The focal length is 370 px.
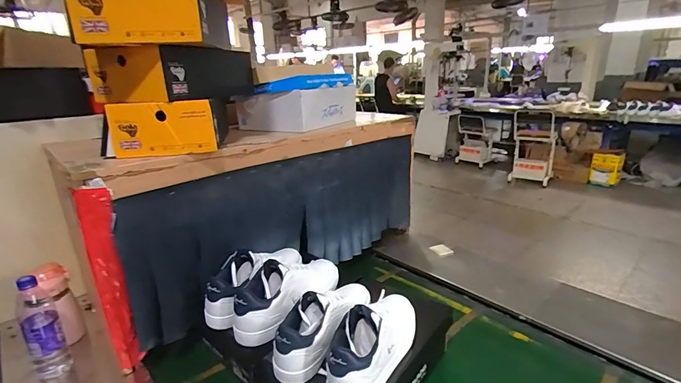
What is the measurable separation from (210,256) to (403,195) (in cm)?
72.4

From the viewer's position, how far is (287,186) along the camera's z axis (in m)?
0.941

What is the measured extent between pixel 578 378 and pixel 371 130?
789 millimetres

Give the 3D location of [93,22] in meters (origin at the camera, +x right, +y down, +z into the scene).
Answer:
(-0.418, -0.286, 0.615)

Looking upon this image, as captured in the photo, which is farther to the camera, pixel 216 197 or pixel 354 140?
pixel 354 140

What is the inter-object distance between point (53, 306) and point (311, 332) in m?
0.599

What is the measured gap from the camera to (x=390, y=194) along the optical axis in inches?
49.66

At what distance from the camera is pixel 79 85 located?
0.909m

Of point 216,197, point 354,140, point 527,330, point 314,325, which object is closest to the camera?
point 314,325

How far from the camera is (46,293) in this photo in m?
0.787

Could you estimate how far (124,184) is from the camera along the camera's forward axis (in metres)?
0.674

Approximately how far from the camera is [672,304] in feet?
6.424

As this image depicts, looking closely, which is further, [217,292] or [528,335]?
[528,335]

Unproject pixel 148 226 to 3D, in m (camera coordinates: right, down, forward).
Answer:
(-0.383, 0.070, 0.726)

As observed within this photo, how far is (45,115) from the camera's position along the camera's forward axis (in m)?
0.855

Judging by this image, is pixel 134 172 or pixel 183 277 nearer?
pixel 134 172

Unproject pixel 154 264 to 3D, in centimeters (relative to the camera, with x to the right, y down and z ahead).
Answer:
(-38.5, 15.1, 75.3)

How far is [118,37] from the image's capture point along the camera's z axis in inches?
24.99

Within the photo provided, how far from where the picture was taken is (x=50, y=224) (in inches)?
38.08

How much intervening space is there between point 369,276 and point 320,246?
187 mm

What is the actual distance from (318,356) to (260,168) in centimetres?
44.7

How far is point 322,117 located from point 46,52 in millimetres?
655

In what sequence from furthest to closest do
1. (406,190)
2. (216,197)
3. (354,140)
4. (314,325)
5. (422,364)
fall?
1. (406,190)
2. (354,140)
3. (216,197)
4. (422,364)
5. (314,325)
